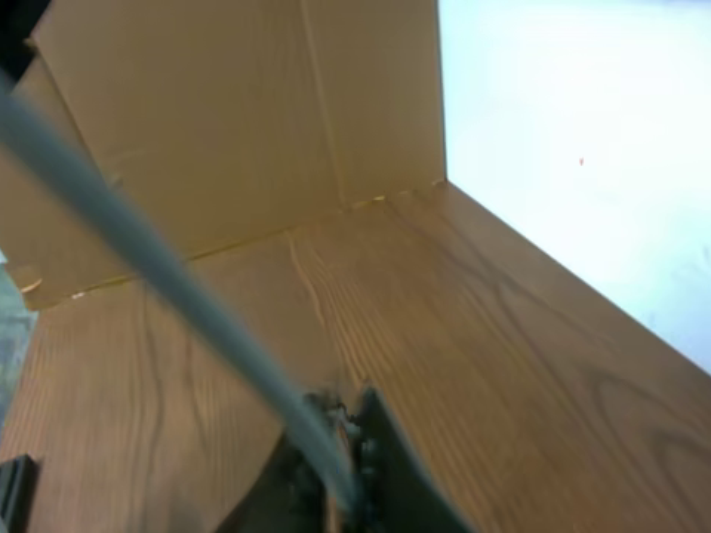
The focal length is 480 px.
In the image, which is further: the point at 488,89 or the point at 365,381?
the point at 488,89

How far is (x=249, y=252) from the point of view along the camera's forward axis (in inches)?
34.23

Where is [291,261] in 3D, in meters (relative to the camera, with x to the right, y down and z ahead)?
(-0.112, -0.009, 0.826)

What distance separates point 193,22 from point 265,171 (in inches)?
10.10

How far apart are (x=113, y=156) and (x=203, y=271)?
24.0 cm

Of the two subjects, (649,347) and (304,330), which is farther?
(304,330)

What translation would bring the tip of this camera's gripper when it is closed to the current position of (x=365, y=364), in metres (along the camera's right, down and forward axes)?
(0.016, 0.090, 0.515)

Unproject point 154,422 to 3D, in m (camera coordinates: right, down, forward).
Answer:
(-0.248, 0.193, 0.582)

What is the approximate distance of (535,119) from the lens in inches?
26.10

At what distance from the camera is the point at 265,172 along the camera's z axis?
84.4cm

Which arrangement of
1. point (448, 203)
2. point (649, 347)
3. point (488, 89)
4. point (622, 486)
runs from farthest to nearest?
point (448, 203), point (488, 89), point (649, 347), point (622, 486)

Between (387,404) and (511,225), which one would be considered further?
(511,225)

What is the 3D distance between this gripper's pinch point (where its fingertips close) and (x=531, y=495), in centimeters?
43.0

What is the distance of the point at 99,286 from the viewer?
853 mm

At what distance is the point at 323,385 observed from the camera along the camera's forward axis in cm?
59.2

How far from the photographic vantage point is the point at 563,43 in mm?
570

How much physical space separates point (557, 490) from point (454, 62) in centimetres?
65.4

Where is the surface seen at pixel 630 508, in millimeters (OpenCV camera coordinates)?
(239, 212, 430)

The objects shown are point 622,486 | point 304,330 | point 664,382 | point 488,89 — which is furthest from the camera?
point 488,89

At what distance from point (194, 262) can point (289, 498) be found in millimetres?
860

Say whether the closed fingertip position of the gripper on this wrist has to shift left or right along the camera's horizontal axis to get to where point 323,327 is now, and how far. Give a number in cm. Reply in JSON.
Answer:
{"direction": "left", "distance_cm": 4.0}

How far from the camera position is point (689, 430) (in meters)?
0.480

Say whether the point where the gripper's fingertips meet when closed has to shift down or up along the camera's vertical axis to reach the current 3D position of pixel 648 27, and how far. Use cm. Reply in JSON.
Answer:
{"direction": "up", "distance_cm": 26.1}

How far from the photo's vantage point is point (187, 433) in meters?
0.562

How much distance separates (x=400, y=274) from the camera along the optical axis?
29.47 inches

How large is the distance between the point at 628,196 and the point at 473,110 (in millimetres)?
326

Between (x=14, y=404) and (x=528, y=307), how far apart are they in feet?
2.350
